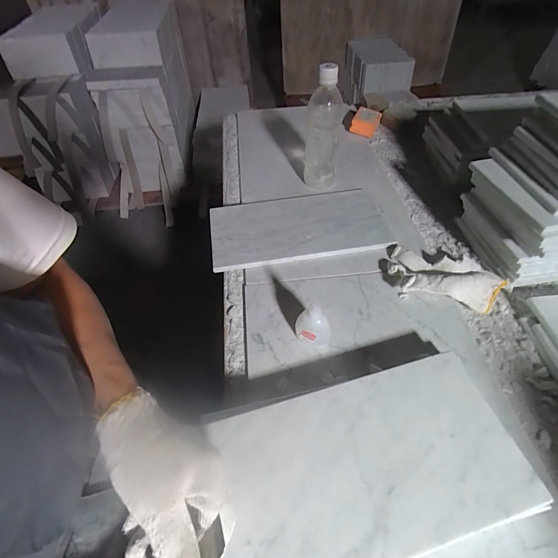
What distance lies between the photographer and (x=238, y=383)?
40.9 cm

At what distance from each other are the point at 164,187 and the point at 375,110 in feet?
3.880

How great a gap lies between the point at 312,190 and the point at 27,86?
70.86 inches

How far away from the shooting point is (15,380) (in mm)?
180

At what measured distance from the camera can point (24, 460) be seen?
177 mm

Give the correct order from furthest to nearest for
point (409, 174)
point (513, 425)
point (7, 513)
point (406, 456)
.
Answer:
1. point (409, 174)
2. point (513, 425)
3. point (406, 456)
4. point (7, 513)

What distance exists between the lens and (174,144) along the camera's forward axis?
64.88 inches

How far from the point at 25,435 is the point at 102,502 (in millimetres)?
149

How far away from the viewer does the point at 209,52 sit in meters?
2.121

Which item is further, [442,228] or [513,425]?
[442,228]

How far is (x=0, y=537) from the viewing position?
0.523ft

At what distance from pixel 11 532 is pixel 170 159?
1664 mm

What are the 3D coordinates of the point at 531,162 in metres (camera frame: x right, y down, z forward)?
(0.348, -0.161, 0.440)

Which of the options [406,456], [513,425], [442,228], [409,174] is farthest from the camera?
[409,174]

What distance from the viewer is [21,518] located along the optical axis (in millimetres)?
172

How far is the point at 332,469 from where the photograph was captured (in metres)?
0.302

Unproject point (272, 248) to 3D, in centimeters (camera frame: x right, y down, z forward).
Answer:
(-1.1, -5.2, 53.2)

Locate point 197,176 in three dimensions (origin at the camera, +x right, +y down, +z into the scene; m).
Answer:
(-0.436, -0.547, 1.698)

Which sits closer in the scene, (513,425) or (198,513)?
(198,513)

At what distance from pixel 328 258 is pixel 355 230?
7.9 centimetres

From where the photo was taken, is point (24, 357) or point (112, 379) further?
point (112, 379)

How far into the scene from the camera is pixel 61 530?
20.3cm

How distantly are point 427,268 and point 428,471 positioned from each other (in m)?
0.292
